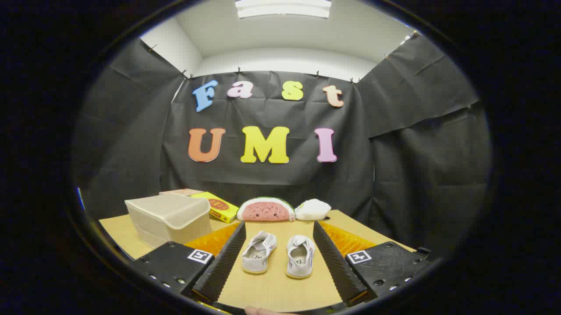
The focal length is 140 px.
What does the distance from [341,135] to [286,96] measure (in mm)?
614

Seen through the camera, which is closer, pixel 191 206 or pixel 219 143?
pixel 191 206

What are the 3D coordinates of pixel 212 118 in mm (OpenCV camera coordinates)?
(-608, -404, 1037)

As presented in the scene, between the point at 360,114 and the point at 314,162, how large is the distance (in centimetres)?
67.3

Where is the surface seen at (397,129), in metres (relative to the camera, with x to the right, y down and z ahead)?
(0.817, -0.259, 0.755)

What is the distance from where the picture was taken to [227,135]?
1.029m

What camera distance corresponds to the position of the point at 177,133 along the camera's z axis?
37.38 inches

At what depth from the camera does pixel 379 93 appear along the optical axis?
2.879 ft

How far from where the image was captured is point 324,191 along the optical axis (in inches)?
40.16

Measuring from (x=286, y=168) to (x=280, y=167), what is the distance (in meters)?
0.046

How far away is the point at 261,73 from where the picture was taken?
1159mm

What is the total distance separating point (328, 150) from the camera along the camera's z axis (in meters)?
1.044

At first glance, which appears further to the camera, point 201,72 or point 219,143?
point 201,72

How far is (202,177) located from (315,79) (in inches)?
57.84

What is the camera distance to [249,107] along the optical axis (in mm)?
1080

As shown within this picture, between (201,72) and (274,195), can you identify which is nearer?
(274,195)

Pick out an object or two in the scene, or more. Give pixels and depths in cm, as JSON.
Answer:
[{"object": "watermelon-slice plush", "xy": [266, 210], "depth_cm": 65.4}, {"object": "pale box", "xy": [180, 192], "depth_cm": 67.9}, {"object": "yellow carton", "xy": [217, 206], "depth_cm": 65.8}]

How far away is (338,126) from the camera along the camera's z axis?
106.1cm
